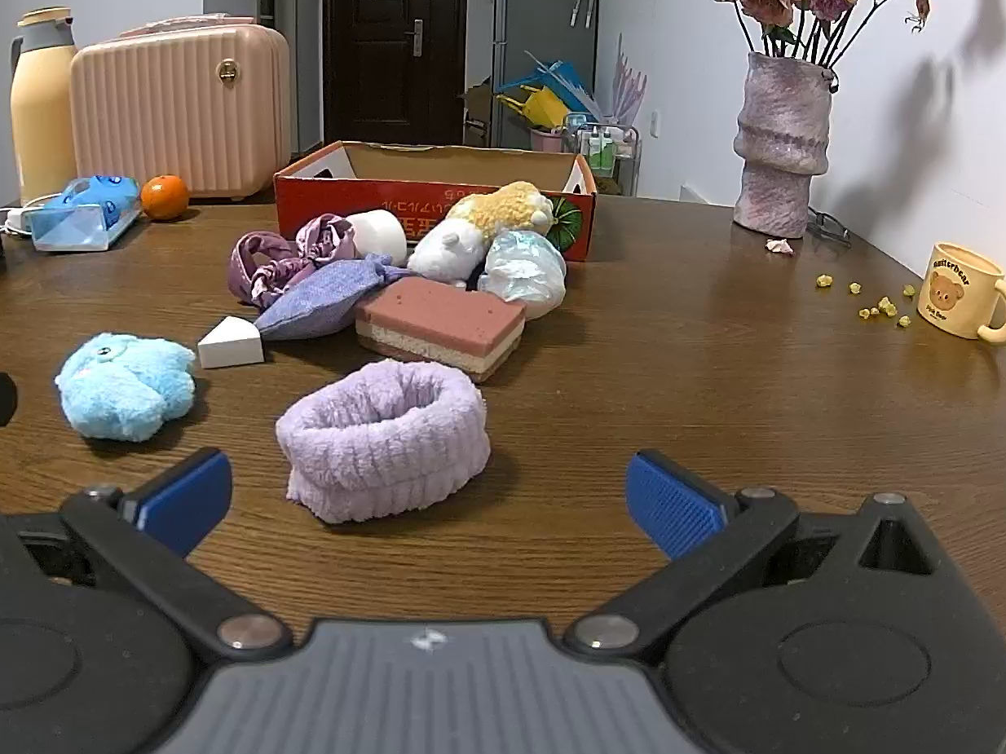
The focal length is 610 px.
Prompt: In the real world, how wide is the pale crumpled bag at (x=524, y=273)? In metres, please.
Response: About 0.064 m across.

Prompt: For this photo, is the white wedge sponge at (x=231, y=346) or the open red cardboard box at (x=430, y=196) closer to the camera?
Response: The nearer one is the white wedge sponge.

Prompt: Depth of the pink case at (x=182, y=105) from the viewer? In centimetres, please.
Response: Around 71.6 cm.

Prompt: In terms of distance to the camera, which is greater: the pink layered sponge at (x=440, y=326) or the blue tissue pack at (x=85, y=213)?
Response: The blue tissue pack is the farther one.

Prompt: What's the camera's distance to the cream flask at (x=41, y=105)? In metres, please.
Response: Approximately 0.726 m.

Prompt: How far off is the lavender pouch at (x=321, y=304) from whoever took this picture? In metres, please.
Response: I'd say 0.386 m.

